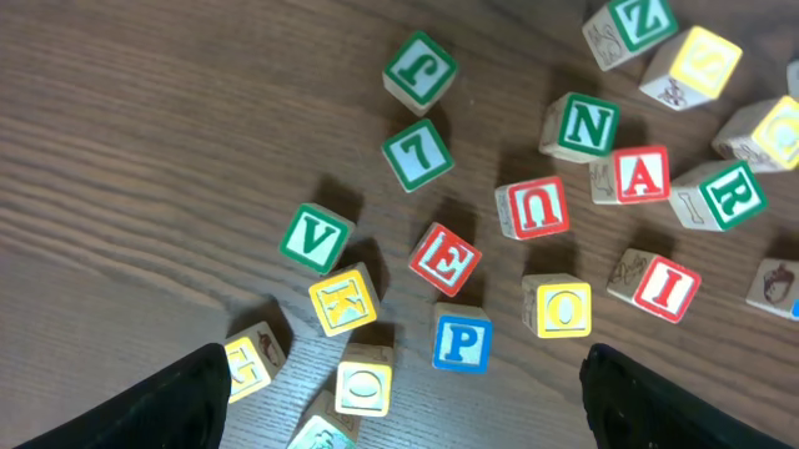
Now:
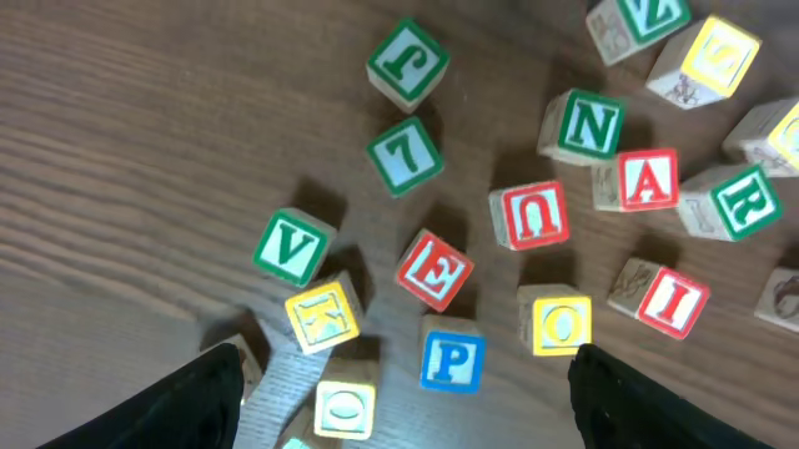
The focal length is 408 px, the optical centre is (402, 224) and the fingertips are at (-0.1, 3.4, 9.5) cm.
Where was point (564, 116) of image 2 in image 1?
[563, 117]
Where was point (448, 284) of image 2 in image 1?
[458, 272]
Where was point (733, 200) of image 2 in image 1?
[721, 192]
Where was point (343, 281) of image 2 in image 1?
[361, 270]
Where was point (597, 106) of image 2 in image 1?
[593, 108]
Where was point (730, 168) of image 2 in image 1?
[719, 164]
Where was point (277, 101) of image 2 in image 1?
[300, 106]
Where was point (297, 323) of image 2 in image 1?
[320, 308]
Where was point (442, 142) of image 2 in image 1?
[451, 142]
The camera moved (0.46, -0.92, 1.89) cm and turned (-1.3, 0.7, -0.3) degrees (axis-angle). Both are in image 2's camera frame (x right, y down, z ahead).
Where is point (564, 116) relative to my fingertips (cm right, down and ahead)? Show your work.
In image 1: (563, 117)
Lens distortion: small
Corrected for the turn = (563, 117) rotated by (1.3, -0.7, 0.3) degrees = (559, 108)
Parallax in y = 108 - 116 = -8 px, too small to triangulate
Depth by eye ≈ 19.7 cm
Right of the camera = (x - centre x) * depth / focal length = (564 - 402) * 19.7 / 408 = 7.8 cm
Down from the camera = (y - centre y) * depth / focal length = (116 - 224) * 19.7 / 408 = -5.2 cm
Offset = (right, down, depth) - fingertips = (7.8, -5.2, 19.7) - (-0.1, 3.4, 9.5) = (7.9, -8.6, 10.2) cm
Would the fingertips close on that exact spot? no
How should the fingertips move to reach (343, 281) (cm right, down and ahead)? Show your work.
In image 1: (361, 270)
Lens distortion: small
Corrected for the turn = (361, 270) rotated by (1.3, -0.7, 0.3) degrees = (356, 260)
Parallax in y = 260 - 281 = -21 px
Pixels from centre = 260 - 224 = 36 px
Depth = (focal length * move down - pixels from centre * move ahead) / parallax = (408 * (-0.92) - 36 * 1.89) / (-21) = (-375.36 - 68.04) / (-21) = -443.4 / (-21) = 21.1 cm
Right of the camera = (x - centre x) * depth / focal length = (343 - 402) * 21.1 / 408 = -3.1 cm
Down from the camera = (y - centre y) * depth / focal length = (281 - 224) * 21.1 / 408 = 2.9 cm
Offset = (right, down, depth) - fingertips = (-3.1, 2.9, 21.1) - (-0.1, 3.4, 9.5) = (-3.0, -0.5, 11.6) cm
Would the fingertips close on that exact spot? no
